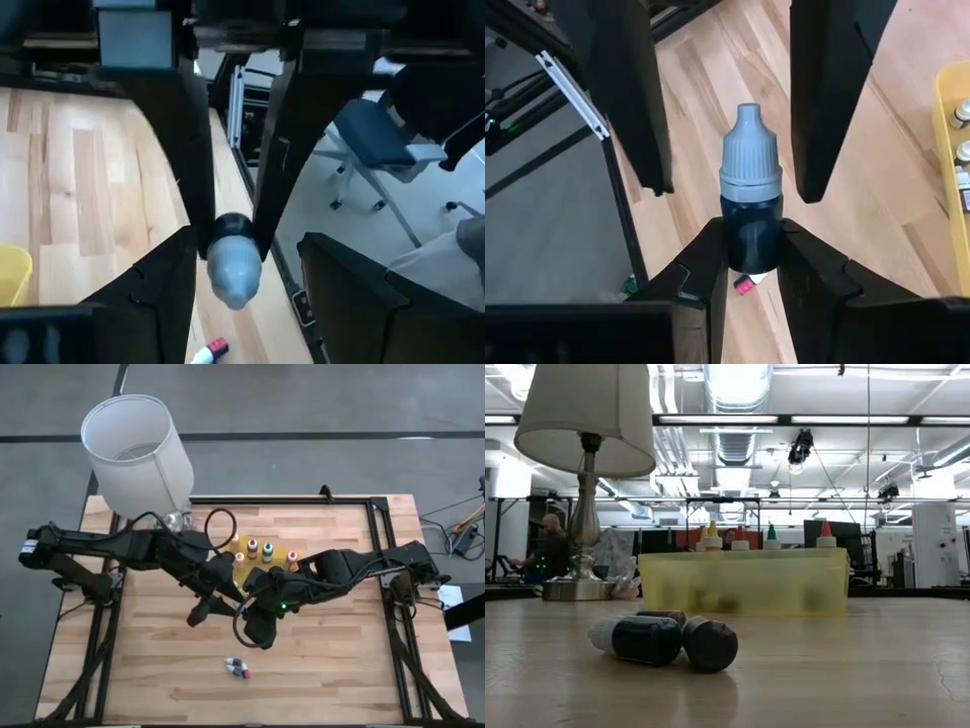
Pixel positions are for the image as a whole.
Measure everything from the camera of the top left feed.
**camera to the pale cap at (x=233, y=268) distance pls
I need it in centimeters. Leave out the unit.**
9.7

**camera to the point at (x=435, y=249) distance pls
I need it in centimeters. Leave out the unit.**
97.2

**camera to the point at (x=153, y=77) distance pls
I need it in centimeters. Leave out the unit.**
9.2

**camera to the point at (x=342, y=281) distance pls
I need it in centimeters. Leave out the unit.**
7.9

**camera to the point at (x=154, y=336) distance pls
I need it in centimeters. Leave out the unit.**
5.7

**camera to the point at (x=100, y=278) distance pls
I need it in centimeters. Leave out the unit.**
38.3

